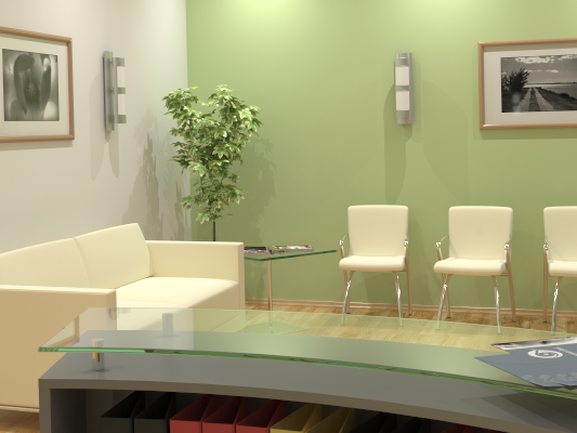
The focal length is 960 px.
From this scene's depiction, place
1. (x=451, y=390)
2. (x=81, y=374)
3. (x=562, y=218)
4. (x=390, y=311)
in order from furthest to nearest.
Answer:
(x=390, y=311)
(x=562, y=218)
(x=81, y=374)
(x=451, y=390)

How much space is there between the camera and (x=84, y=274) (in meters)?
5.86

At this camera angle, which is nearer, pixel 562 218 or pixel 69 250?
pixel 69 250

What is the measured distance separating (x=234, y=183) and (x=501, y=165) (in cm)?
227

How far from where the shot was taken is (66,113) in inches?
251

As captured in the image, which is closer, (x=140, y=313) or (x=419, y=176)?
(x=140, y=313)

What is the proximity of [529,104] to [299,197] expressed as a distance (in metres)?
2.04

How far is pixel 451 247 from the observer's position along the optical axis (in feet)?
25.1

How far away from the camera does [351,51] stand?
26.2ft

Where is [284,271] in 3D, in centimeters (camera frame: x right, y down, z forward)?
(-4, 47, 834)

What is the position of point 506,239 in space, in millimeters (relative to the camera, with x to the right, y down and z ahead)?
(1664, 172, 7500)

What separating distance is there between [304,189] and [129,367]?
6.36 m

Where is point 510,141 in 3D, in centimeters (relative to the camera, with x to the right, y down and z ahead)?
(176, -60, 770)

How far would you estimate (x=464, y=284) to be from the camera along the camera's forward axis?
26.0ft

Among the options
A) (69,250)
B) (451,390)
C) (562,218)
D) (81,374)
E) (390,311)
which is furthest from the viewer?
(390,311)

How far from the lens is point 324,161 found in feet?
26.7

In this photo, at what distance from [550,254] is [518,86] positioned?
1344 mm

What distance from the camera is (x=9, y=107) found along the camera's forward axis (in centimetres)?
572

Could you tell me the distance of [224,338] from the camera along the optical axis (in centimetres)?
186

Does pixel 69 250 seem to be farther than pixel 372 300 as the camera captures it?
No

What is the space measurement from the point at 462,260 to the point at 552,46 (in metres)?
1.82

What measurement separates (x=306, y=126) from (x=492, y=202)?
1.65m

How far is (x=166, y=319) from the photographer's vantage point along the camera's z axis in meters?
2.05
